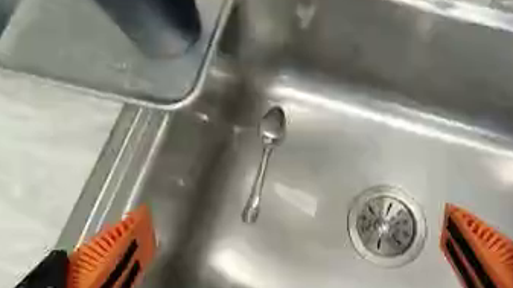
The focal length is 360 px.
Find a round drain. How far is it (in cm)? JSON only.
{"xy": [387, 226], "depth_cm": 52.5}
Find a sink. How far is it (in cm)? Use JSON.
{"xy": [446, 171], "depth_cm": 54.2}
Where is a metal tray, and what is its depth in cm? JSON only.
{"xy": [69, 29], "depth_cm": 36.0}
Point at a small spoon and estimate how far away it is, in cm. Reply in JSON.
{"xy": [267, 145], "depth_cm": 54.4}
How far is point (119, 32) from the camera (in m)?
0.359
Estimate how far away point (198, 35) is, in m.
0.350
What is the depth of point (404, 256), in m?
0.512
